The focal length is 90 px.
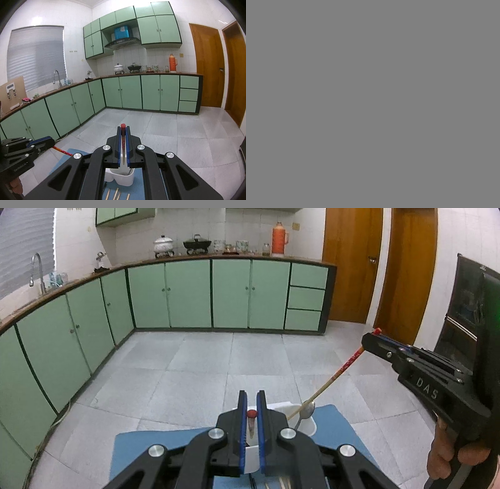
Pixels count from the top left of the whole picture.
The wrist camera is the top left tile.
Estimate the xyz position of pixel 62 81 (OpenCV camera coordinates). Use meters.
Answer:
(-1.318, -0.508, 1.692)

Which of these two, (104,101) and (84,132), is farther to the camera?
(104,101)

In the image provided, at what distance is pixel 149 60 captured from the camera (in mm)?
1968

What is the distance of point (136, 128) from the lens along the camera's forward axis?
57.07 inches

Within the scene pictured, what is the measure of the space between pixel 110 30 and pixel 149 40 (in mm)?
1110

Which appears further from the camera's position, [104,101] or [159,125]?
[104,101]

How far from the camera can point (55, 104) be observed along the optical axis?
117.0 cm

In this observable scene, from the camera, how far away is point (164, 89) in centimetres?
157.5

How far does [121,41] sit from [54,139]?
2199 mm

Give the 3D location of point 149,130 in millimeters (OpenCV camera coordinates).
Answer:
(393, 380, 1343)

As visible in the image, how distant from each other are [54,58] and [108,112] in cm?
175.8

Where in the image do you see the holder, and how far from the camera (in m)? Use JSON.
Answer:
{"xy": [123, 179], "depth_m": 0.221}

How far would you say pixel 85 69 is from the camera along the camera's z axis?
2265 millimetres

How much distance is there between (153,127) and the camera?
1.396 m

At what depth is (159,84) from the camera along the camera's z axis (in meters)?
1.583

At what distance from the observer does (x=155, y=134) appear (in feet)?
4.030

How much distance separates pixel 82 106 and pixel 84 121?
35.1 cm

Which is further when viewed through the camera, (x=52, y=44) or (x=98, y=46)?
(x=98, y=46)
